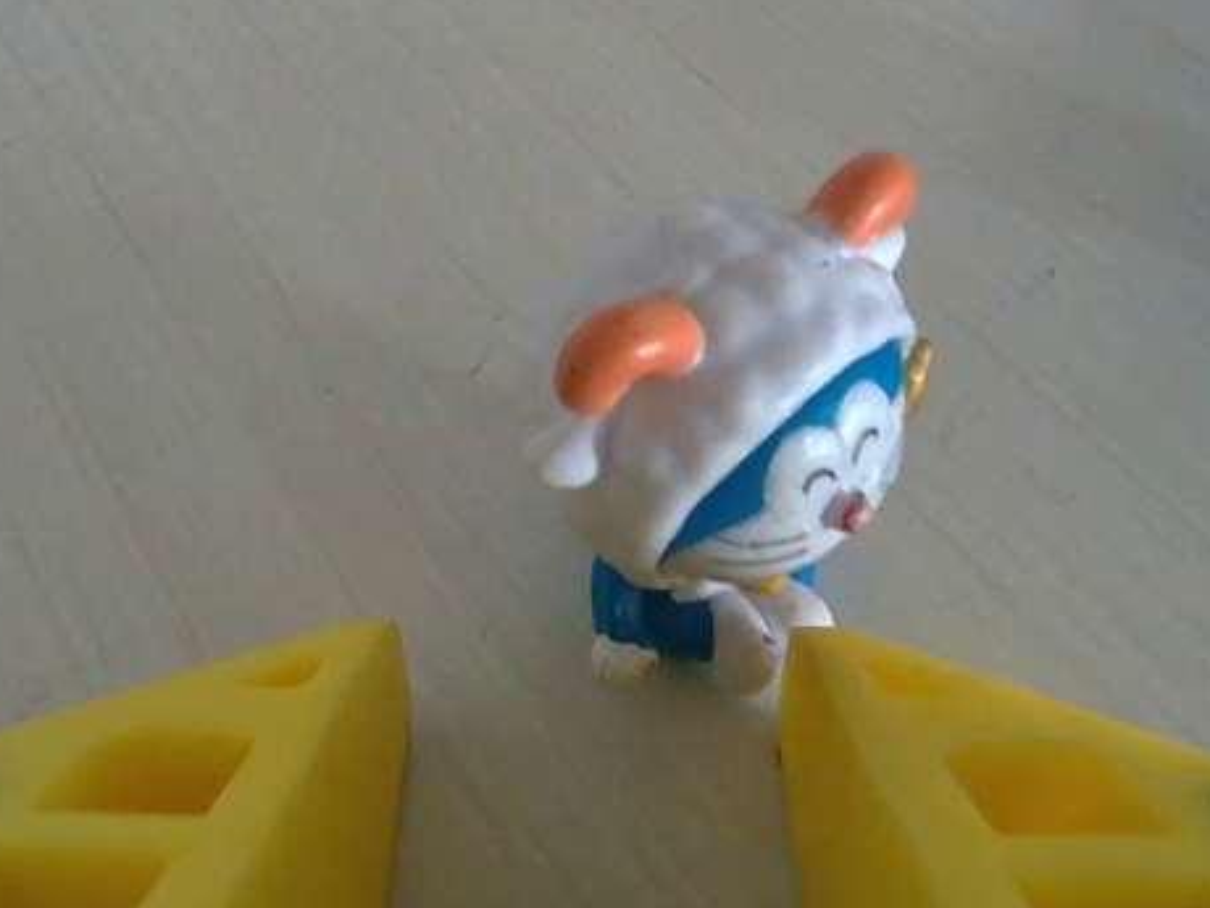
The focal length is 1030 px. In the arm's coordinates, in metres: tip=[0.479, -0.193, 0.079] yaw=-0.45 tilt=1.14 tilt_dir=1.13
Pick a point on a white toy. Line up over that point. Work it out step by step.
White toy: at (737, 430)
Spot straight below the gripper: (598, 679)
Error right in the image ≈ 0.009 m
Error up in the image ≈ 0.003 m
Image right, in the arm's axes = (cos(yaw), sin(yaw)) = (cos(-0.45), sin(-0.45)) = (0.900, -0.435)
Image up, in the arm's axes = (-sin(yaw), cos(yaw)) = (0.435, 0.900)
Move = error right × image right + error up × image up = 0.009 × (0.900, -0.435) + 0.003 × (0.435, 0.900) = (0.009, -0.001) m
Goal = tip + move = (0.479, -0.193) + (0.009, -0.001) = (0.488, -0.194) m
Distance to move = √(0.009² + (-0.001)²) = 0.009 m
Lined up before the move (within 0.02 m)? 0.009 < 0.02, so yes
